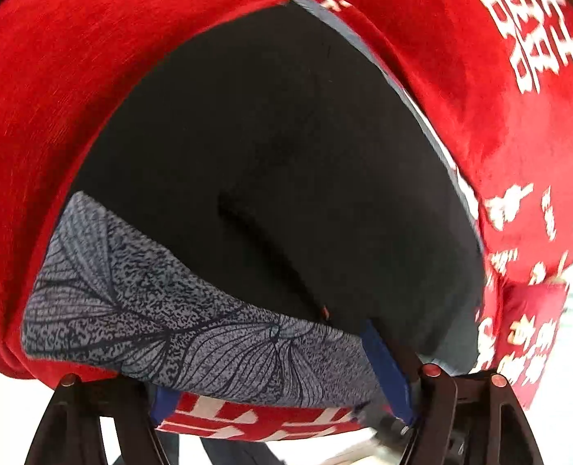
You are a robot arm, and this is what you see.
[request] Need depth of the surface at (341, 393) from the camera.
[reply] 13.9 centimetres
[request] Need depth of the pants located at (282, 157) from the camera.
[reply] 12.4 centimetres
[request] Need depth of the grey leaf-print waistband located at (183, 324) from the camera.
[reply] 9.1 centimetres
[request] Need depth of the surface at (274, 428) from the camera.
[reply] 15.5 centimetres
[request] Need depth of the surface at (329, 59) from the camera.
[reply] 17.1 centimetres
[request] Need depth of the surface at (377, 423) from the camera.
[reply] 13.3 centimetres
